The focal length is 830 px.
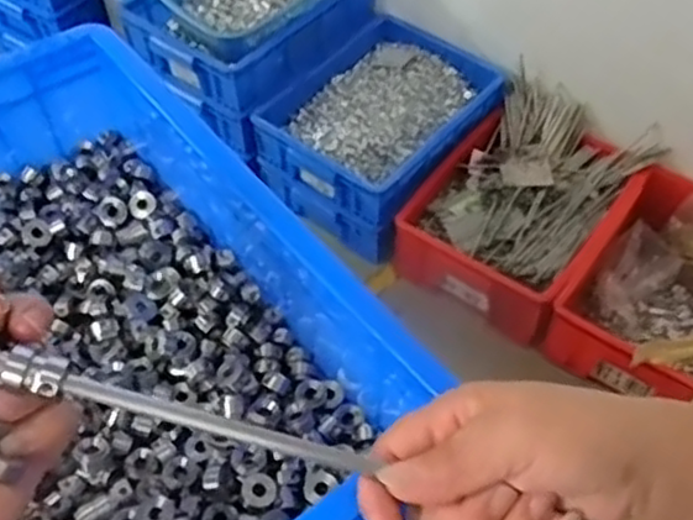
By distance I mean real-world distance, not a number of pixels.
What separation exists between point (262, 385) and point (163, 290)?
0.318 feet

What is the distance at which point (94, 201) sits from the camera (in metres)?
0.604

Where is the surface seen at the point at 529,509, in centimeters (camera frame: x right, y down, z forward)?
(7.6, 10.4, 34.0)

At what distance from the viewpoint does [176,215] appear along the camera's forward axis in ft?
1.993

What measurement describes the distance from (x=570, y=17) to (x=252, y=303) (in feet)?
3.927

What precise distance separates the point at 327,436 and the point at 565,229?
1040 mm

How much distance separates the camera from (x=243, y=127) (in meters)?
1.578

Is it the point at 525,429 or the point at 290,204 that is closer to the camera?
the point at 525,429

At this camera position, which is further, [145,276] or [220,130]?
[220,130]

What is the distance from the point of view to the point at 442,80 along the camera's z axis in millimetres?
1691

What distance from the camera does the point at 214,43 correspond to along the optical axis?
1.567 meters

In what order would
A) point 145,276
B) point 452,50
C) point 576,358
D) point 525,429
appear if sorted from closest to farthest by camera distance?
point 525,429 → point 145,276 → point 576,358 → point 452,50

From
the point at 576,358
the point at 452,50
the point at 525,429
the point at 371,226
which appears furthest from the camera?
the point at 452,50

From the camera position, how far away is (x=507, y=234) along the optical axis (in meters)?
1.444

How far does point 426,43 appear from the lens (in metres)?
1.715

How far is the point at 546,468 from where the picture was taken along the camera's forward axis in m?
0.335

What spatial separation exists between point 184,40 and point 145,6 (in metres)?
0.104

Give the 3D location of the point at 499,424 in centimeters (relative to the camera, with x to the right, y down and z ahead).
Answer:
(6.2, 6.7, 33.4)

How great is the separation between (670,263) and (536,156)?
0.313 meters

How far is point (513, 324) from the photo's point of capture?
139.9 centimetres

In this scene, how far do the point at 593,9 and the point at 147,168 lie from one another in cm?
109.4

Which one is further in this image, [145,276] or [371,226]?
[371,226]

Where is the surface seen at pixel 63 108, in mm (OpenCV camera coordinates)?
(-213, -115, 636)
